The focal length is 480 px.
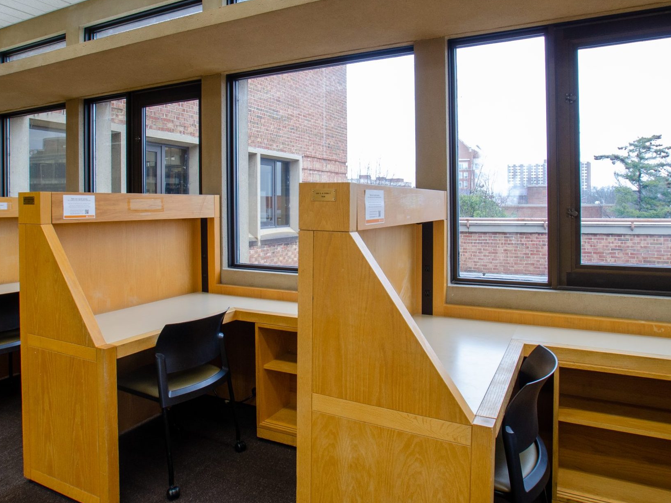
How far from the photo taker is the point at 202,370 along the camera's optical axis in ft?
8.42

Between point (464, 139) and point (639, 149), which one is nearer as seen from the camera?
point (639, 149)

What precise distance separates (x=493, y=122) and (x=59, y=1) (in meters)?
3.74

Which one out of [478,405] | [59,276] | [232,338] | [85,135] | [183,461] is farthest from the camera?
[85,135]

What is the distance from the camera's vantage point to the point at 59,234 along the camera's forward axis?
8.26 feet

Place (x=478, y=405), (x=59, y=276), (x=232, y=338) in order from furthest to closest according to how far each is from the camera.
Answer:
(x=232, y=338) → (x=59, y=276) → (x=478, y=405)

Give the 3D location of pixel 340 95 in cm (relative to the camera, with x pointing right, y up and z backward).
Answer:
(4, 102, -314)

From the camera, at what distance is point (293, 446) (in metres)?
2.72

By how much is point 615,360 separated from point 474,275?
93cm

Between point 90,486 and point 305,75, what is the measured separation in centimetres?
263

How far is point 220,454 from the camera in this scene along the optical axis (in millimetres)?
2630

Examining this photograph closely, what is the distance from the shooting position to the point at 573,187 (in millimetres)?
2414

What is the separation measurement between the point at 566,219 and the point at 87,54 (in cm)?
301

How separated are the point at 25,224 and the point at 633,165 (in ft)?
9.48

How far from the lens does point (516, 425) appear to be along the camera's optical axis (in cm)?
150

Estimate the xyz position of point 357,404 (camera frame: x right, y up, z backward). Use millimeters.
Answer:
(75, -498, -1569)

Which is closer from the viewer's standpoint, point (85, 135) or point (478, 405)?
point (478, 405)

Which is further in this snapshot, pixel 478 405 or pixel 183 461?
pixel 183 461

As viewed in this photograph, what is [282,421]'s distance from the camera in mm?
2792

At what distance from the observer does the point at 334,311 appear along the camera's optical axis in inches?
61.9

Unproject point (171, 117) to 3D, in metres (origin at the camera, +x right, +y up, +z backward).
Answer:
(-1.25, 1.03, -3.76)

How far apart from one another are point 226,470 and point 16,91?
349 cm

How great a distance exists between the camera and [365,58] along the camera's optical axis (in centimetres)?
297
